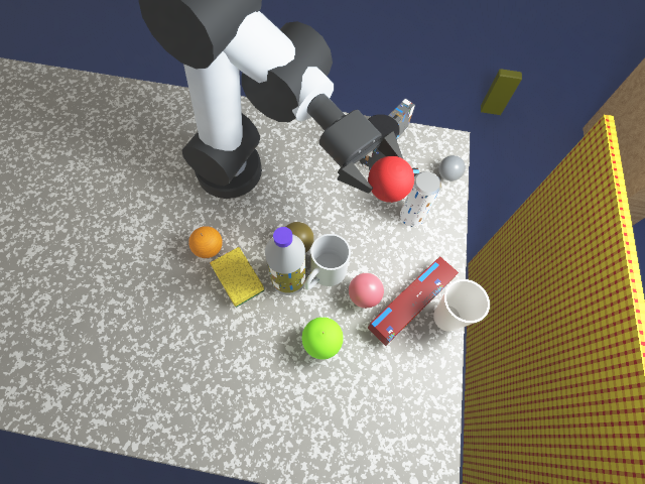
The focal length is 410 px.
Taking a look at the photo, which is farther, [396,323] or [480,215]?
[480,215]

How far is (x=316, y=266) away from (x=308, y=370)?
188 millimetres

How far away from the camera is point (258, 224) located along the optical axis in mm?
866

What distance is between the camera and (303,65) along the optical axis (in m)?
0.645

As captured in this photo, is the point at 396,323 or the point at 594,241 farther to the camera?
the point at 594,241

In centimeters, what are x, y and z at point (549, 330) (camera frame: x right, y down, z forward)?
(53.1, 20.6, 95.6)

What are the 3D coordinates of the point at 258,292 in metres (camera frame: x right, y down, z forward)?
(-0.124, 0.098, 0.792)

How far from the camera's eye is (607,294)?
2.546 ft

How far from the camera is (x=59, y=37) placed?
84.15 inches

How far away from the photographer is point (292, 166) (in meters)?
0.932

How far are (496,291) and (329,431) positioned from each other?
2.746 feet

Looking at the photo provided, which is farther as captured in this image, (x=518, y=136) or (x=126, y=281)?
(x=518, y=136)

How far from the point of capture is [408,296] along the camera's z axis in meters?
0.765

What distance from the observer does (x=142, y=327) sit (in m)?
0.766

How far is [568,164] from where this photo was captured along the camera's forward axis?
3.281 feet

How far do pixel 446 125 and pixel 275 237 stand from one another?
157.8 cm

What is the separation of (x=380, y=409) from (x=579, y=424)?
0.406 m
